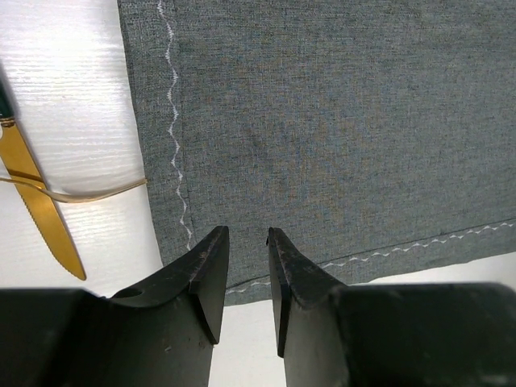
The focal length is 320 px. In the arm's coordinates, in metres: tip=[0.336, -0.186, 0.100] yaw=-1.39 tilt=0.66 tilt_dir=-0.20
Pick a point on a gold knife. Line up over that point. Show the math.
Gold knife: at (39, 205)
Going straight down, the gripper lands at: (218, 187)
Offset right in the image: about -0.116 m
Offset up in the image: about -0.002 m
Image right, in the arm's axes = (cos(yaw), sin(yaw)) = (cos(-1.39), sin(-1.39)) = (0.180, -0.984)
Image up, in the arm's axes = (-sin(yaw), cos(yaw)) = (0.984, 0.180)
Move = offset right * image right + offset up * image up = -0.116 * (0.180, -0.984) + (-0.002) * (0.984, 0.180) = (-0.023, 0.114) m
Goal = tip + move = (0.336, -0.186) + (-0.023, 0.114) = (0.313, -0.072) m
Distance to move = sqrt((-0.023)^2 + 0.114^2) = 0.116 m
Lined up already (within 0.02 m)? 0.116 >= 0.02, so no
